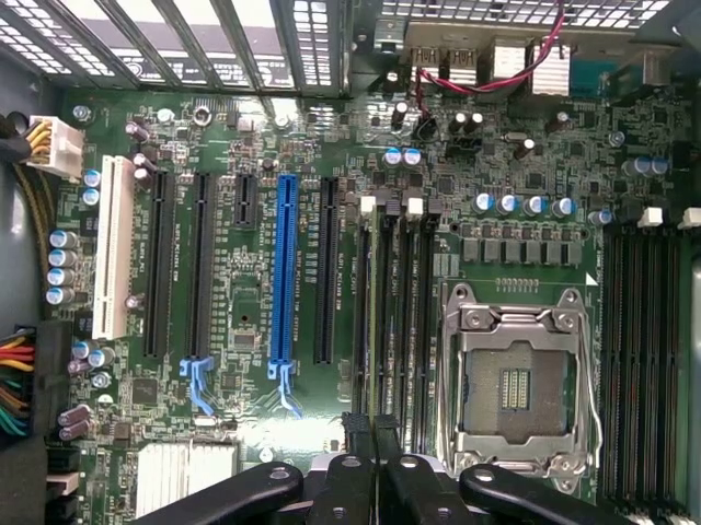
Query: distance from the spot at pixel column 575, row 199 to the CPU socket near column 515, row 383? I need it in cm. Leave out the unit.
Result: 9.8
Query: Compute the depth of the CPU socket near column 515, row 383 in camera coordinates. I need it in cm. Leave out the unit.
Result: 21.2
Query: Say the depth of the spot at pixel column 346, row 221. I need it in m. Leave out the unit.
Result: 0.214
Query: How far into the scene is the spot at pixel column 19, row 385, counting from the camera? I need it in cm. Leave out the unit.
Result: 18.6
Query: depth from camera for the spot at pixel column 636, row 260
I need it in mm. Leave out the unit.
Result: 214
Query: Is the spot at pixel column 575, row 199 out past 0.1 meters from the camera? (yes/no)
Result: yes
